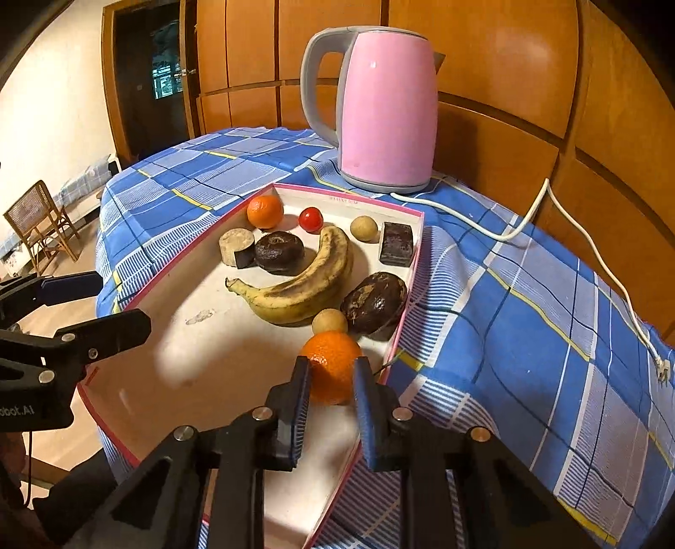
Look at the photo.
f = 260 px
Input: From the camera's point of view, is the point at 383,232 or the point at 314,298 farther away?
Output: the point at 383,232
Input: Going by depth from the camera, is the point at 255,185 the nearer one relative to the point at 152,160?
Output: yes
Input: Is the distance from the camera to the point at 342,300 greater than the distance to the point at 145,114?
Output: no
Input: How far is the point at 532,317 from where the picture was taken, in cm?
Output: 20.1 centimetres
